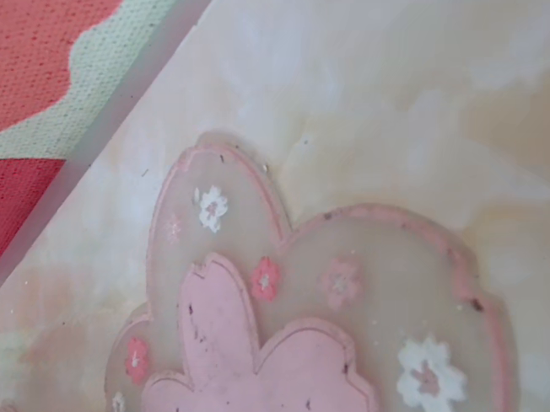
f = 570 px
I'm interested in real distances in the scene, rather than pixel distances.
(1) Next, the distance between the point at (31, 99) and the point at (392, 89). A rough figure will do.
Solution: About 0.19 m.
(2) Tell me if the point at (392, 89) is farther away than the point at (1, 12). Return a boolean.
Solution: False
(3) How far from the point at (228, 113) is the point at (457, 230)? A rough figure will do.
Solution: My estimate is 0.07 m.
(4) camera to the point at (282, 93) distance pls
A rough figure will do.
Solution: Somewhere near 0.14 m.
(5) Range to the point at (228, 113)? A rough figure will do.
Solution: I'd estimate 0.15 m.
